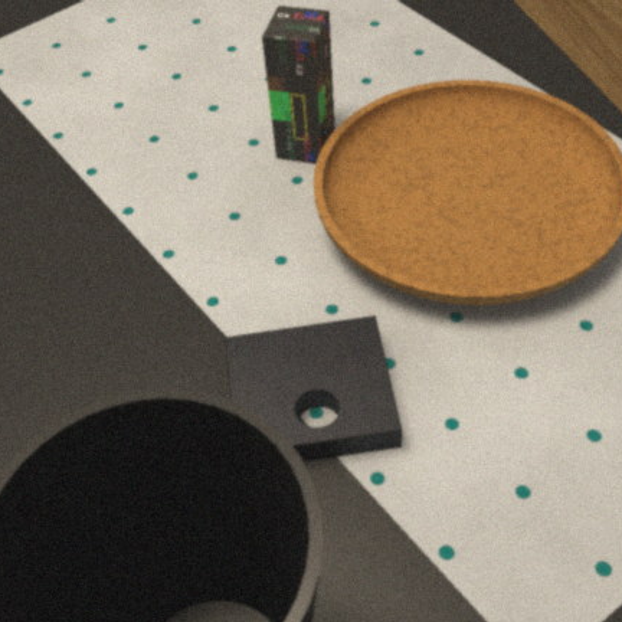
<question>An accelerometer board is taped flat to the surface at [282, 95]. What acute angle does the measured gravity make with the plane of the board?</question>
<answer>about 0°</answer>
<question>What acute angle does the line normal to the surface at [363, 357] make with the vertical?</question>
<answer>about 0°</answer>
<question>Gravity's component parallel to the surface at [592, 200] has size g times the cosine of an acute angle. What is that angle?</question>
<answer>about 65°</answer>
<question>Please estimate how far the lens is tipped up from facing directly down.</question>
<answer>about 39°</answer>
